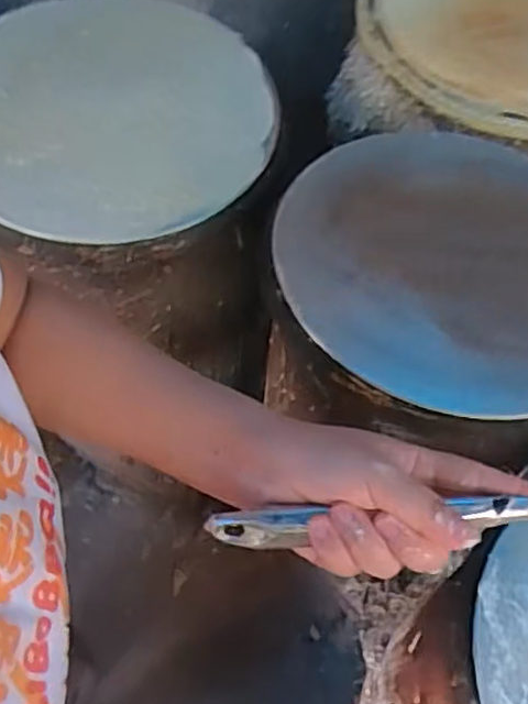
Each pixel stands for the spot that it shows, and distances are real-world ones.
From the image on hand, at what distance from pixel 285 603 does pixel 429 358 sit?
86.7cm

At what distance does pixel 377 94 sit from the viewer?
3.118 feet

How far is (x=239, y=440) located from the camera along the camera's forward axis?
361 millimetres

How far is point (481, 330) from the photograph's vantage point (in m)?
0.68

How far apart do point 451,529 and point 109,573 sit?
122.8 cm

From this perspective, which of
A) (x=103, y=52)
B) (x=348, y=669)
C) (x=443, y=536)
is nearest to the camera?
(x=443, y=536)

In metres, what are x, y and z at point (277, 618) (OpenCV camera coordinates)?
(0.028, 0.540, 1.348)

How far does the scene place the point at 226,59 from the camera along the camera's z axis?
0.90 meters

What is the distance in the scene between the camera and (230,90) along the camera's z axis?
2.843 feet

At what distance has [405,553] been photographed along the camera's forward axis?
1.092 feet

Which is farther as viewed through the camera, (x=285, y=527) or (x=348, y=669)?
(x=348, y=669)

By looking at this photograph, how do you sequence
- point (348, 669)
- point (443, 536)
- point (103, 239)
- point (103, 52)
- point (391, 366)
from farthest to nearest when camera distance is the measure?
point (348, 669) > point (103, 52) > point (103, 239) > point (391, 366) > point (443, 536)

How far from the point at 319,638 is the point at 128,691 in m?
0.39

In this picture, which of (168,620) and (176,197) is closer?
(176,197)

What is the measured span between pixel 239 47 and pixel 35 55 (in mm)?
252

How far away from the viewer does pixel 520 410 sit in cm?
62.9

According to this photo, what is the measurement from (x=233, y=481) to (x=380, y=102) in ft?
2.39

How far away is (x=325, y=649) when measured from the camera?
1318 millimetres

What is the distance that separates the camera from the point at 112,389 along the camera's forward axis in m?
0.38

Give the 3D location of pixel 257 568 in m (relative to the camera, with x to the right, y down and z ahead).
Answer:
(-0.013, 0.445, 1.382)

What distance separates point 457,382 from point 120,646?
1.00 metres

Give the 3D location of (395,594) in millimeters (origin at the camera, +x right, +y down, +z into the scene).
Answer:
(193, 357, 985)

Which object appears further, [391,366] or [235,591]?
[235,591]
